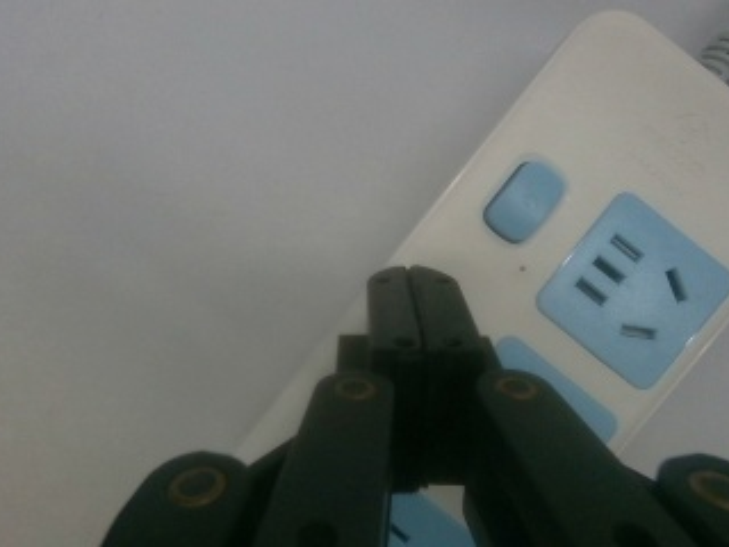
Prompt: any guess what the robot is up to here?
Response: It seems to be reaching toward the power strip with its gripper closed, maybe to press the switch, but one frame doesn't confirm that.

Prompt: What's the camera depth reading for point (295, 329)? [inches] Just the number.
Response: 5.8

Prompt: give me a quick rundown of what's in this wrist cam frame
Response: A dark gripper with its fingers closed comes up from the bottom edge, in front of a white power strip with light blue panels and a blue switch. The strip lies diagonally on a plain pale surface, and part of a cord shows at the top right corner.

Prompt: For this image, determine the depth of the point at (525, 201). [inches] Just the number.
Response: 4.5

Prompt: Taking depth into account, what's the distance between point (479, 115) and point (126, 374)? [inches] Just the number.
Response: 5.1

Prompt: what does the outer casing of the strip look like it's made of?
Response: It looks like smooth white plastic.

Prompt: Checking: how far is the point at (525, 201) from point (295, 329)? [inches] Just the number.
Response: 2.9

